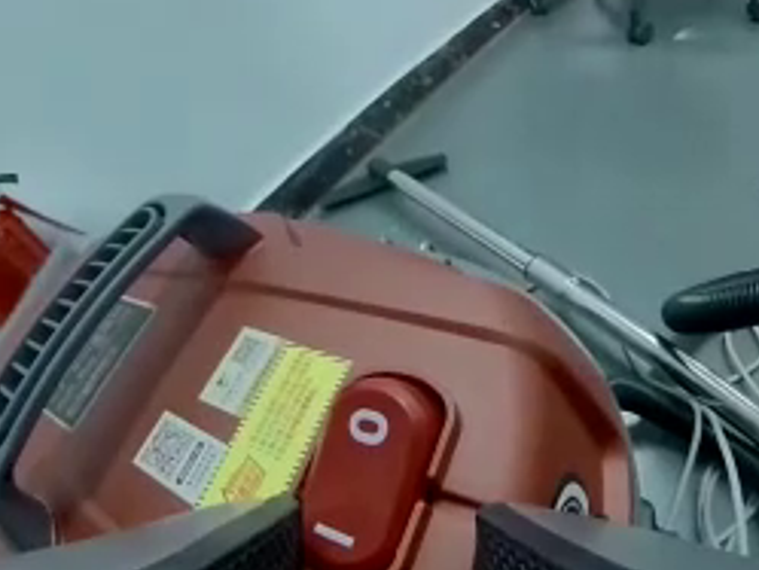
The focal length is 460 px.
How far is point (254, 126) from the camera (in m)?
0.780
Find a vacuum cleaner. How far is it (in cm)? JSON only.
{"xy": [175, 361], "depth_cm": 15.1}
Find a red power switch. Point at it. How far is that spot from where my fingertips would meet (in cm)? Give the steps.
Where the fingertips would meet: pixel (360, 492), depth ≈ 10.7 cm
Red power switch: pixel (370, 480), depth ≈ 12.3 cm
Forward = object depth - fingertip depth = 12.3 - 10.7 = 1.6 cm
Right of the fingertips ≈ 0.2 cm
Down from the fingertips ≈ 0.4 cm
Distance = sqrt(forward^2 + right^2 + down^2) = sqrt(1.6^2 + 0.2^2 + 0.4^2) = 1.7 cm
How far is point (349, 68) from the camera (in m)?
0.897
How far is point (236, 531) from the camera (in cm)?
9.0
